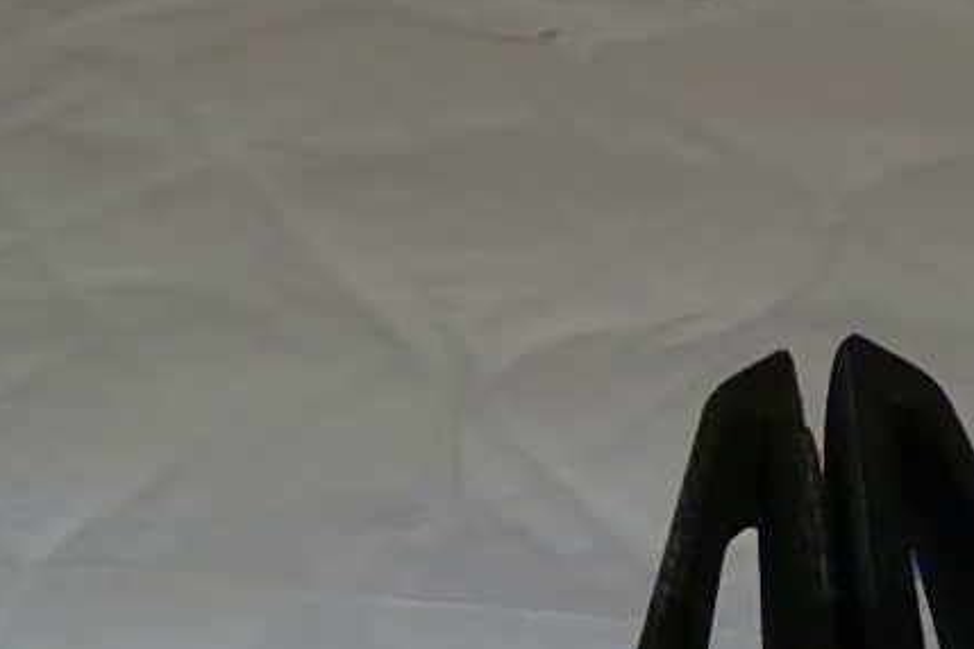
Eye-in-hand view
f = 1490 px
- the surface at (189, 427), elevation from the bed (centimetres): 0.0
